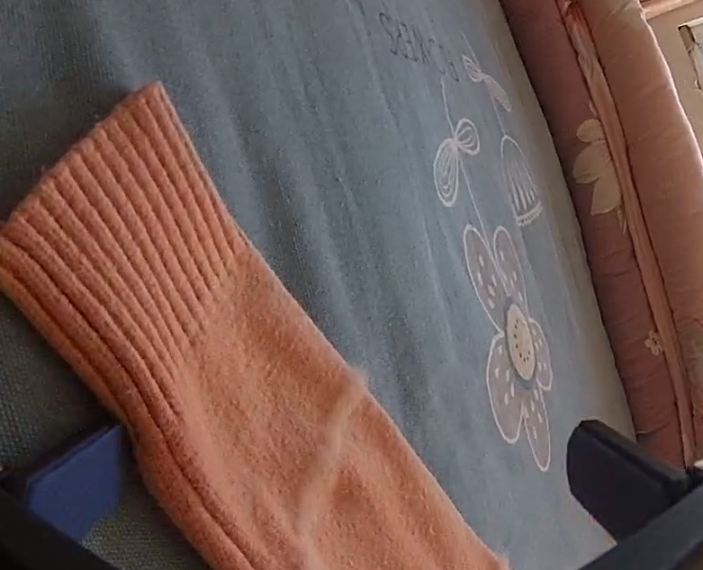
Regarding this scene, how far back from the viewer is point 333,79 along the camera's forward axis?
292mm

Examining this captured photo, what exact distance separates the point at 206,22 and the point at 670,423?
86.5cm

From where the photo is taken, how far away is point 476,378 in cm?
35.2

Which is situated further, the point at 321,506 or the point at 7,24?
the point at 321,506

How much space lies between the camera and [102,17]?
16.9 centimetres

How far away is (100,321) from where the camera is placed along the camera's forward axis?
0.450 ft

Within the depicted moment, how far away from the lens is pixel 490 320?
15.90 inches

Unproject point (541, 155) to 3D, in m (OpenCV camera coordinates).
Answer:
(0.220, -0.149, 0.747)

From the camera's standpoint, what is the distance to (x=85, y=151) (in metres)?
0.145

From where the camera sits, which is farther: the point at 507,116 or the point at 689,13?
the point at 689,13

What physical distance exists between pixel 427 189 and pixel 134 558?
0.266 metres

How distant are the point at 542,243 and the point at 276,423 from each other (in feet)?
1.484

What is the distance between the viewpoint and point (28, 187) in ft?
0.448

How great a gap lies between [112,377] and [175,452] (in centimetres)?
2.3

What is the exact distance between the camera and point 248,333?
0.188m

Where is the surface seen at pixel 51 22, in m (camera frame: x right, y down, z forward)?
(-0.078, -0.068, 0.152)

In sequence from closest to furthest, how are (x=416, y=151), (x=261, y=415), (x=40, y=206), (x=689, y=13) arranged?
(x=40, y=206) < (x=261, y=415) < (x=416, y=151) < (x=689, y=13)
